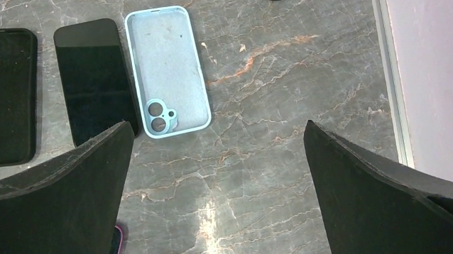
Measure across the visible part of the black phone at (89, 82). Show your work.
True size: about 7.1 cm
Edge pixels: (63, 88), (128, 75)
Size in the image = sqrt((128 - 63)^2 + (88 - 75)^2) = 66 px
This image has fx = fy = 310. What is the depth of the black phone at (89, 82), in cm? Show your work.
Depth = focal length * true size / size in the image = 310 * 7.1 / 66 = 33.3 cm
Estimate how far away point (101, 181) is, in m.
0.111
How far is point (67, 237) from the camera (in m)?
0.087
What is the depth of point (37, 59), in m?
0.346
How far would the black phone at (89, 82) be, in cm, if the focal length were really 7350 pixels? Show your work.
Depth = focal length * true size / size in the image = 7350 * 7.1 / 66 = 790.7 cm
